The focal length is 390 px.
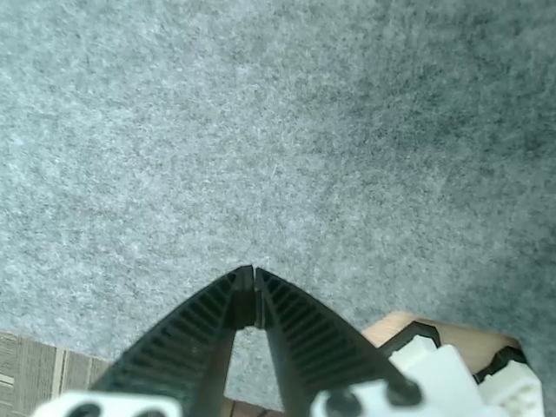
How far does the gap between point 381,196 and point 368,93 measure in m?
0.053

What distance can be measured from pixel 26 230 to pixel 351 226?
0.189 meters

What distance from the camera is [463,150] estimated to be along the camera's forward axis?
0.641ft

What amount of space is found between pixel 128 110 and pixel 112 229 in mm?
69

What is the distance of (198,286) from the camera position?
23.1 centimetres

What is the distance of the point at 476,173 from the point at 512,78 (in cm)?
4.7

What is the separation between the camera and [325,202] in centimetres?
21.0

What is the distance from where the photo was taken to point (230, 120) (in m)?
0.202

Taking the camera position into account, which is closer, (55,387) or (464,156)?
(464,156)

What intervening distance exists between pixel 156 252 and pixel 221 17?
0.131 meters

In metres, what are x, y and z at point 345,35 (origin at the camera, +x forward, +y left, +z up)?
(0.186, -0.033, 0.082)

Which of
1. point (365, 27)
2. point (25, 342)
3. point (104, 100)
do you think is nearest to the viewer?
point (365, 27)

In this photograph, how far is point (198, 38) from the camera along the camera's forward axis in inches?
7.61

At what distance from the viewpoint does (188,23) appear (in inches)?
7.55

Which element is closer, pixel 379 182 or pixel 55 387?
pixel 379 182

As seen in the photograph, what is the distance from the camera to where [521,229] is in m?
0.204

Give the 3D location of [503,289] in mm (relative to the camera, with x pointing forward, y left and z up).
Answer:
(213, -123, -44)

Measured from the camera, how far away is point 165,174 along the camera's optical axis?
0.215m

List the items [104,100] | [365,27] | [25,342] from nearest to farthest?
[365,27] → [104,100] → [25,342]

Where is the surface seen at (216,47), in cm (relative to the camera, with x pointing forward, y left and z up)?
(19.3, 2.9, 8.0)

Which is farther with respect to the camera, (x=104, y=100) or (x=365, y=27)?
(x=104, y=100)

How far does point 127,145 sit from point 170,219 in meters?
0.046

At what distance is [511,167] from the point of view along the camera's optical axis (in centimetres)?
19.6
